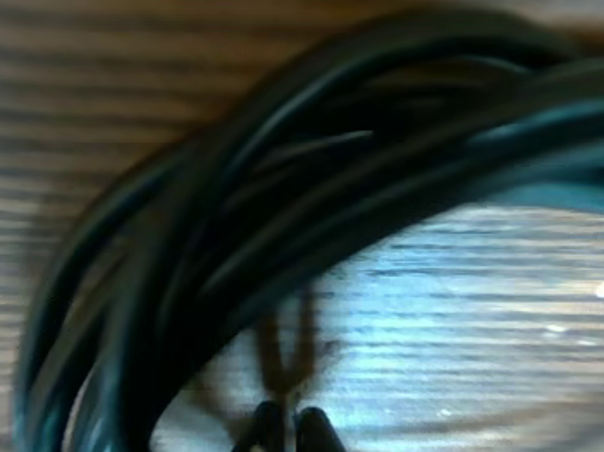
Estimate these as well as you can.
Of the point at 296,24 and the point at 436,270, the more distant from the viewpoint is the point at 436,270.
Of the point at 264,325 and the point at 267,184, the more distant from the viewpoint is the point at 264,325.
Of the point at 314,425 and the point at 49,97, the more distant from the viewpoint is the point at 314,425.
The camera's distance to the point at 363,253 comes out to 3 in.
